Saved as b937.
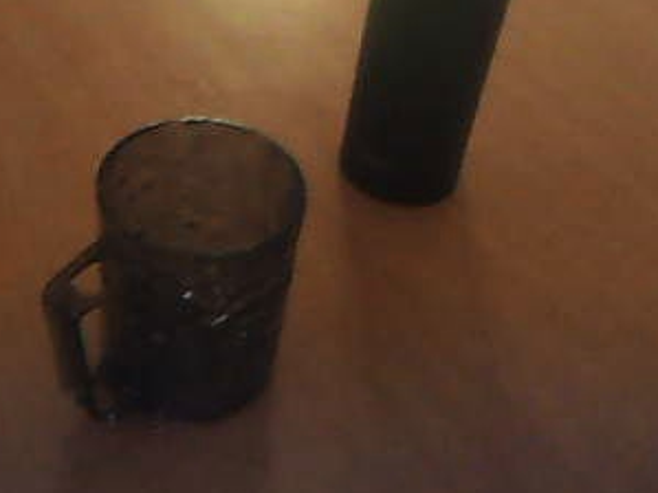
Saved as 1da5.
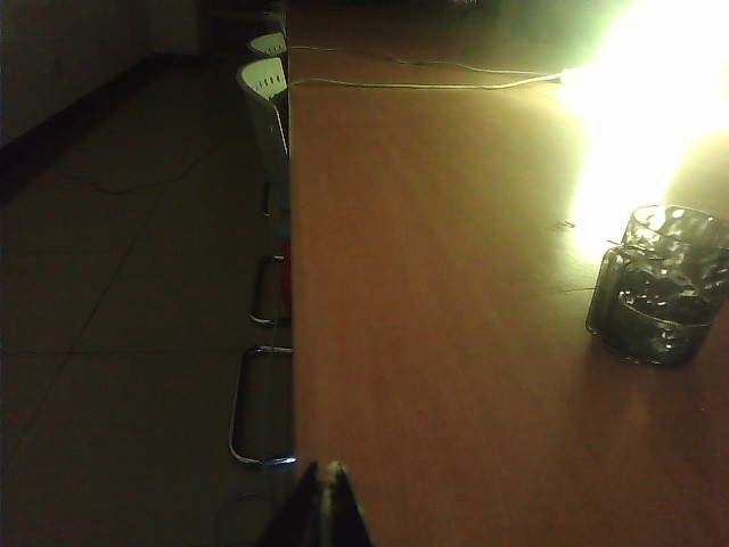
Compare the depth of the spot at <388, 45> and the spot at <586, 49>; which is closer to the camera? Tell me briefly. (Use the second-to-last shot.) The spot at <388, 45> sits closer.
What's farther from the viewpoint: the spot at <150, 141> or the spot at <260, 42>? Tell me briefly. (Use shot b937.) Looks like the spot at <260, 42>.
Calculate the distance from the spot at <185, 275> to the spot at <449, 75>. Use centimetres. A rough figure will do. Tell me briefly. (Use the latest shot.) About 125 cm, straight-line.
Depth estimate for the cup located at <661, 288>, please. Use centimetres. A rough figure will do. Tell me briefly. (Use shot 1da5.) Close to 35 cm.
